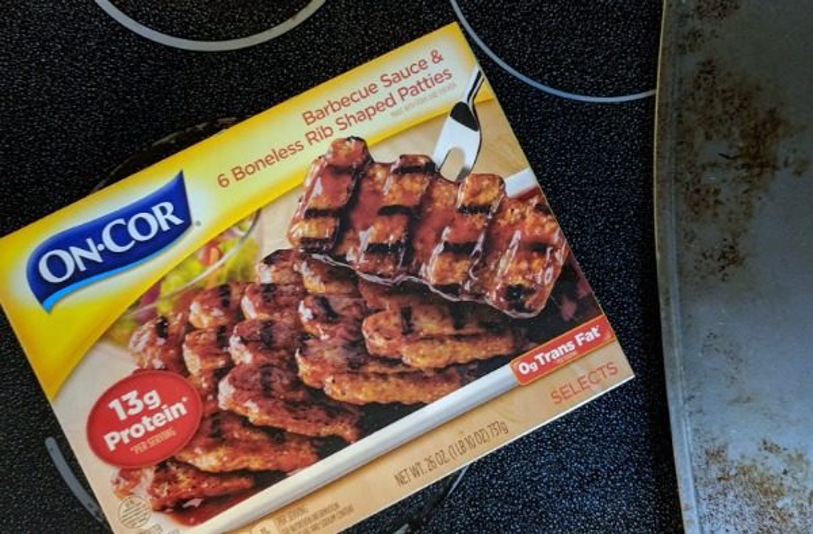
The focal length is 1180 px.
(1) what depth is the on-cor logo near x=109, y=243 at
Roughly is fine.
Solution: It's roughly 59 cm from the lens.
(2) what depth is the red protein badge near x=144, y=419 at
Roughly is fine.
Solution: It's roughly 59 cm from the lens.
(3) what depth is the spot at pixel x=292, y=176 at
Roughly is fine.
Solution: It's roughly 61 cm from the lens.
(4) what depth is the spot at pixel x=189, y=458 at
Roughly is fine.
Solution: It's roughly 59 cm from the lens.
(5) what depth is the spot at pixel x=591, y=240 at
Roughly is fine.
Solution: It's roughly 63 cm from the lens.
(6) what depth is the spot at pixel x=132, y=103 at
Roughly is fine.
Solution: It's roughly 60 cm from the lens.
